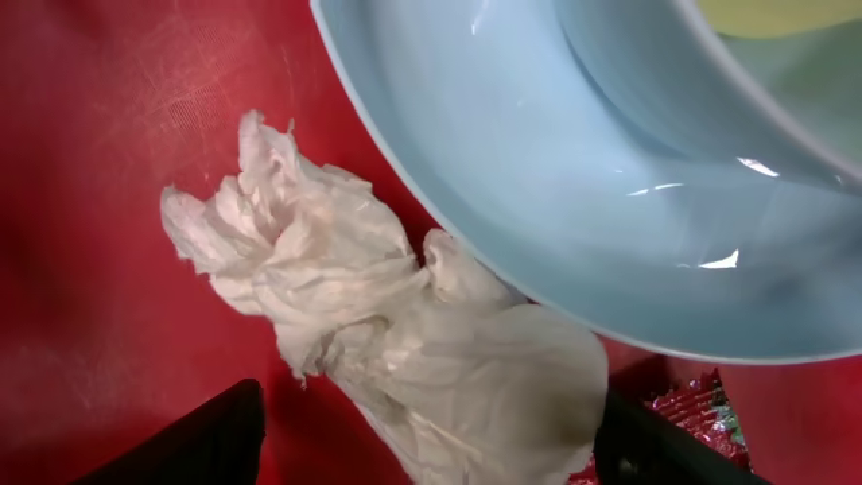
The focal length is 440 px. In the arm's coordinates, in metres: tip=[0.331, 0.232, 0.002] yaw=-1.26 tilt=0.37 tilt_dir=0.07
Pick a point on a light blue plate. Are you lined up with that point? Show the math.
Light blue plate: at (540, 202)
Where the gripper would land: (426, 401)
Error right in the image: about 0.025 m
Error up in the image: about 0.043 m
Image right, in the arm's axes = (cos(yaw), sin(yaw)) = (cos(-1.26), sin(-1.26)) = (0.306, -0.952)
Image up, in the arm's axes = (-sin(yaw), cos(yaw)) = (0.952, 0.306)
Move = error right * image right + error up * image up = 0.025 * (0.306, -0.952) + 0.043 * (0.952, 0.306) = (0.049, -0.011) m
Goal = tip + move = (0.331, 0.232) + (0.049, -0.011) = (0.380, 0.221) m
Length of the move = sqrt(0.049^2 + (-0.011)^2) = 0.050 m
Lined up (within 0.02 m)? 0.050 >= 0.02, so no
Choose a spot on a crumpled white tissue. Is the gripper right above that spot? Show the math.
Crumpled white tissue: at (445, 352)
Where the gripper would land: (426, 401)
Error right in the image: about 0.002 m
Error up in the image: about 0.013 m
Image right, in the arm's axes = (cos(yaw), sin(yaw)) = (cos(-1.26), sin(-1.26)) = (0.306, -0.952)
Image up, in the arm's axes = (-sin(yaw), cos(yaw)) = (0.952, 0.306)
Move = error right * image right + error up * image up = 0.002 * (0.306, -0.952) + 0.013 * (0.952, 0.306) = (0.013, 0.002) m
Goal = tip + move = (0.331, 0.232) + (0.013, 0.002) = (0.344, 0.234) m
Length of the move = sqrt(0.013^2 + 0.002^2) = 0.013 m
Lined up (within 0.02 m)? 0.013 < 0.02, so yes
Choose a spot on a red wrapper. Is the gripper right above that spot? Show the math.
Red wrapper: at (687, 412)
Where the gripper would land: (426, 401)
Error right in the image: about 0.066 m
Error up in the image: about -0.010 m
Image right, in the arm's axes = (cos(yaw), sin(yaw)) = (cos(-1.26), sin(-1.26)) = (0.306, -0.952)
Image up, in the arm's axes = (-sin(yaw), cos(yaw)) = (0.952, 0.306)
Move = error right * image right + error up * image up = 0.066 * (0.306, -0.952) + (-0.010) * (0.952, 0.306) = (0.011, -0.066) m
Goal = tip + move = (0.331, 0.232) + (0.011, -0.066) = (0.342, 0.166) m
Length of the move = sqrt(0.011^2 + (-0.066)^2) = 0.067 m
Lined up (within 0.02 m)? 0.067 >= 0.02, so no
